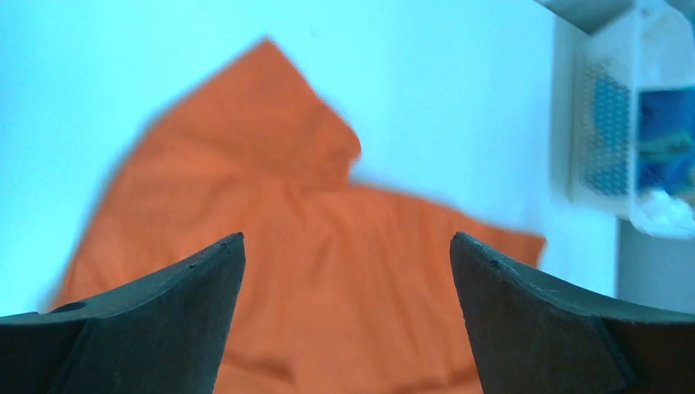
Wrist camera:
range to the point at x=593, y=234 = 63.0 centimeters
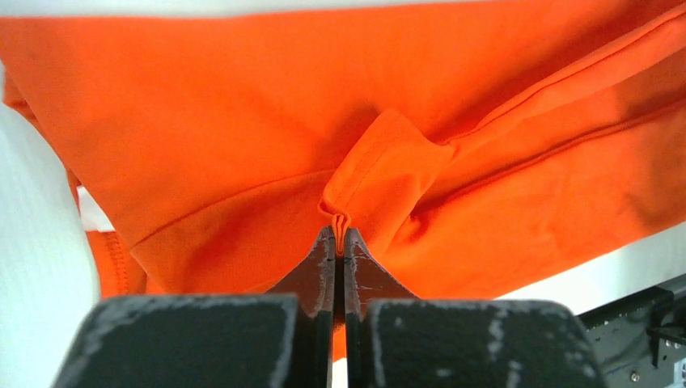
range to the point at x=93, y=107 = 17.7 centimeters
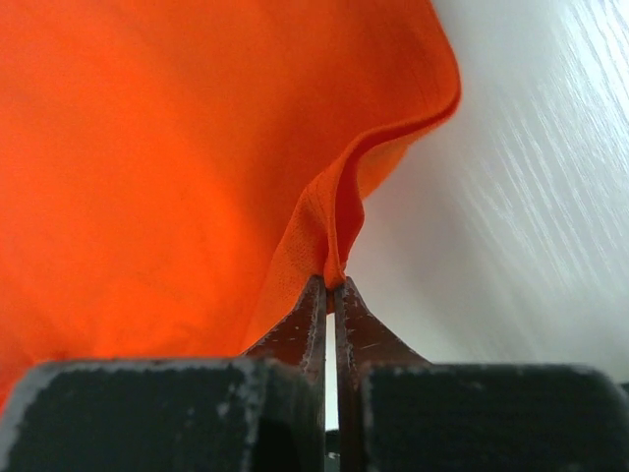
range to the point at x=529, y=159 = 16.4 centimeters
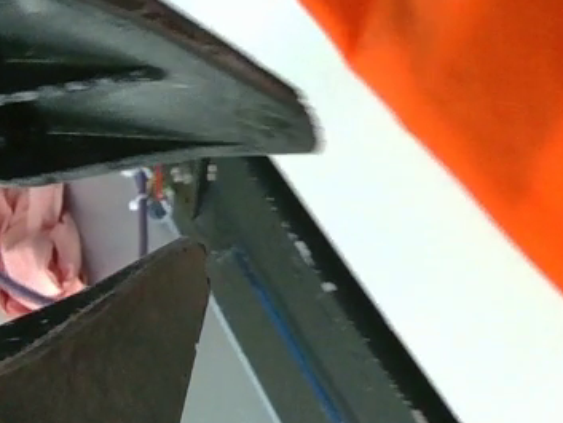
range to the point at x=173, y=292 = 13.3 centimeters
